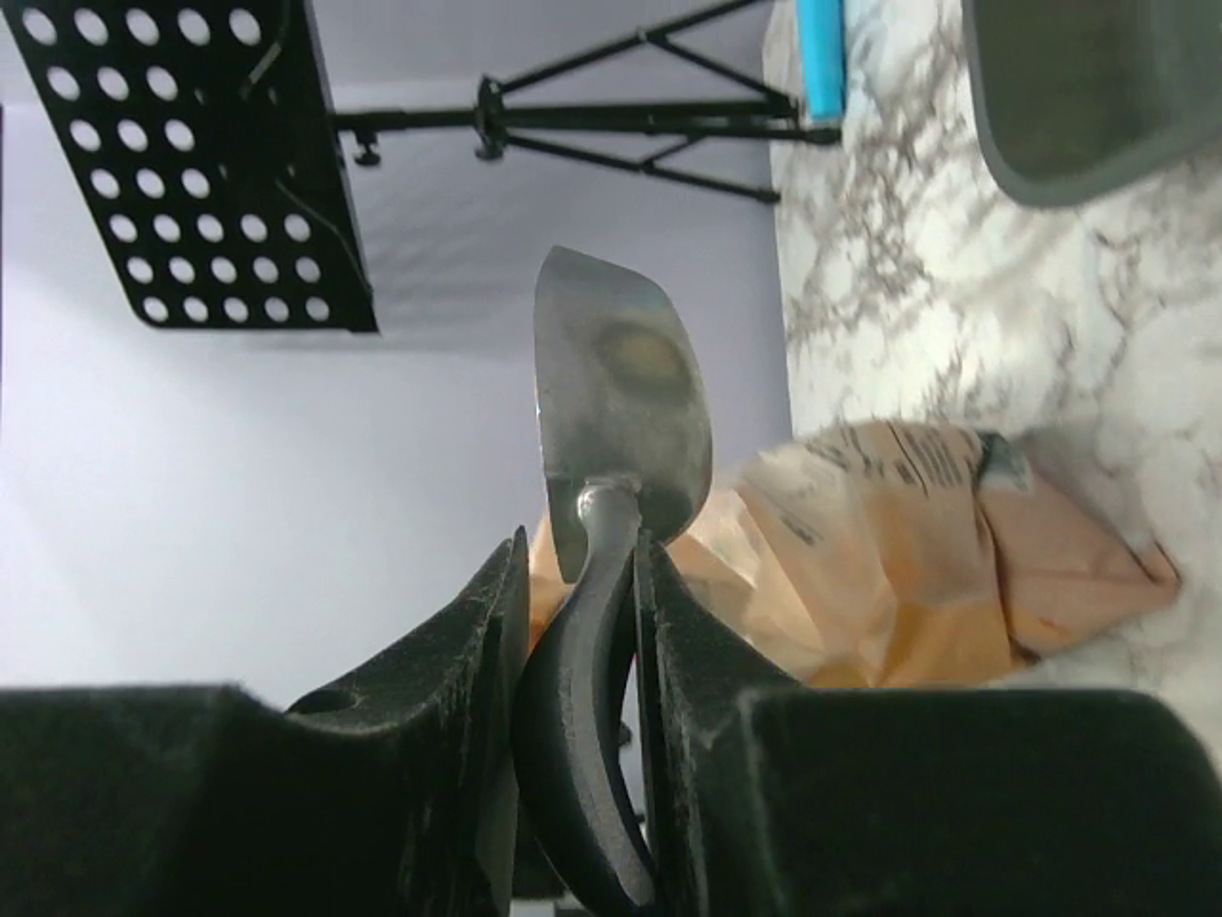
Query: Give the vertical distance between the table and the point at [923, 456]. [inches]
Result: about 2.7 inches
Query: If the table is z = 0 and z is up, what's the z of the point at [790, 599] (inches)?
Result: about 5.6 inches
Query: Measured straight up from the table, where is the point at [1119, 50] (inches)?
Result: about 0.7 inches
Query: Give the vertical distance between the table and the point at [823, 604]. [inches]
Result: about 5.0 inches
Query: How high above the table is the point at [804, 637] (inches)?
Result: about 5.3 inches
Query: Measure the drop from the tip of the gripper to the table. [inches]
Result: about 8.4 inches
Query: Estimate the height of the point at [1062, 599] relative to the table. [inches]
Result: about 1.1 inches
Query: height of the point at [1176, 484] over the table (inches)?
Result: about 0.0 inches
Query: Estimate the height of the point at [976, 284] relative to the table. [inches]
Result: about 0.0 inches
